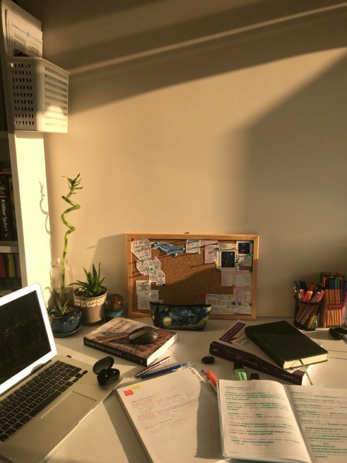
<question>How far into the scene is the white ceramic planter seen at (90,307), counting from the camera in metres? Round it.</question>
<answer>1.5</answer>
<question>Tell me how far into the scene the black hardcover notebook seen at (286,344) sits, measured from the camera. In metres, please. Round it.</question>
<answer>1.3</answer>
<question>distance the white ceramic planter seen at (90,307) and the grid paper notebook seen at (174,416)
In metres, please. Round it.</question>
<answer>0.5</answer>
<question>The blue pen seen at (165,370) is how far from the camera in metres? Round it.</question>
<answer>1.2</answer>
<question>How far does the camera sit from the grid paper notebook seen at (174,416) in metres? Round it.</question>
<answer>1.1</answer>
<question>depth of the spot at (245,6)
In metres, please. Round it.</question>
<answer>1.3</answer>
